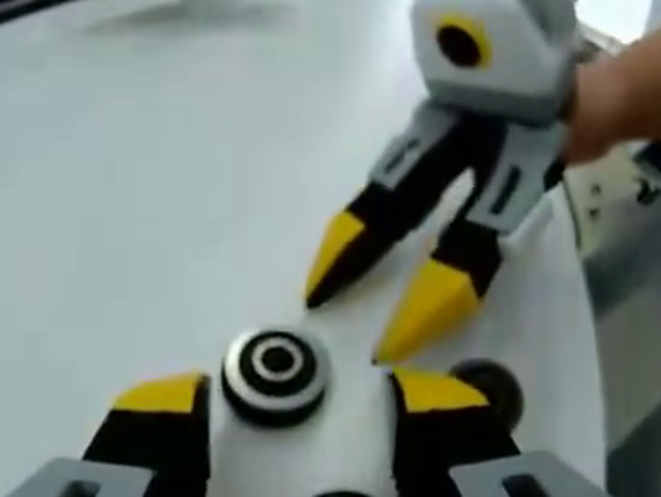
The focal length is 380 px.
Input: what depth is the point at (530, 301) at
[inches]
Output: Around 8.6 inches.
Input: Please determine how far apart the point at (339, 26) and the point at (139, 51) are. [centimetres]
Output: Around 39.6 centimetres.
